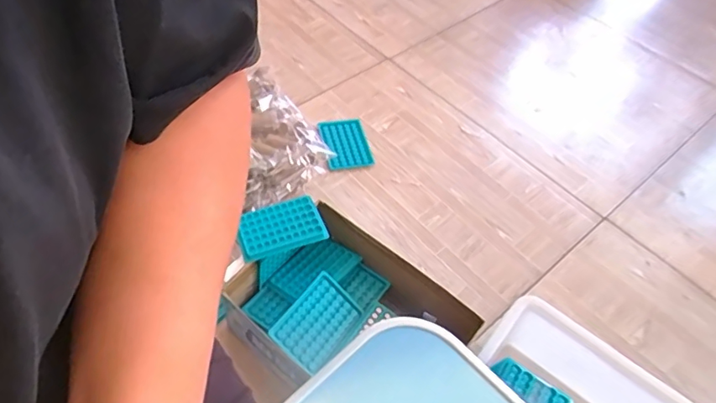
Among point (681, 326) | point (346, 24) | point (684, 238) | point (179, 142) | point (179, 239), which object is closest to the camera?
point (179, 239)

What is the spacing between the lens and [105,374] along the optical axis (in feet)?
0.651

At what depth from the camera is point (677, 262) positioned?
1.058 m

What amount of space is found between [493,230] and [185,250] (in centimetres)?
87.1

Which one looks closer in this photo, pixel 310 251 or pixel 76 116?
pixel 76 116

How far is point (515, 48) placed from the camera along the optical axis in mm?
1421

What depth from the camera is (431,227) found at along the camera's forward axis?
1.012 m

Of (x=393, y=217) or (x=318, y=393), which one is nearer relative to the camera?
(x=318, y=393)

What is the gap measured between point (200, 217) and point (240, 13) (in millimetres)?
105

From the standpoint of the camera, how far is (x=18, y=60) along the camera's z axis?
6.01 inches

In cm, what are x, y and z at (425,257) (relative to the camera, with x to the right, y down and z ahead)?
(11.8, 10.0, 96.9)

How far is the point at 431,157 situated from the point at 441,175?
0.051m

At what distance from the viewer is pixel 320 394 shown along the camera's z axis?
28.8 centimetres

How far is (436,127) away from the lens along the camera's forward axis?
1.175 m

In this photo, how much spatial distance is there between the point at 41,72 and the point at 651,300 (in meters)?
1.056

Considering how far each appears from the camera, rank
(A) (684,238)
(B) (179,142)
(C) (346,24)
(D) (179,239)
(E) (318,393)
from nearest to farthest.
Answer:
(D) (179,239)
(B) (179,142)
(E) (318,393)
(A) (684,238)
(C) (346,24)

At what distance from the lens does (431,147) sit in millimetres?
1136

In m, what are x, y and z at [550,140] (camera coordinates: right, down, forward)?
(0.423, -0.138, 1.211)

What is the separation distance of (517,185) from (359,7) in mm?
661

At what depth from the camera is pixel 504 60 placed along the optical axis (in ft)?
4.508

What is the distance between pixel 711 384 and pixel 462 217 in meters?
0.466

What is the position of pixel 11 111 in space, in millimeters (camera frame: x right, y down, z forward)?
(-112, -29, 156)

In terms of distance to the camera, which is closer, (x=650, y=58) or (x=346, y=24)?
(x=346, y=24)
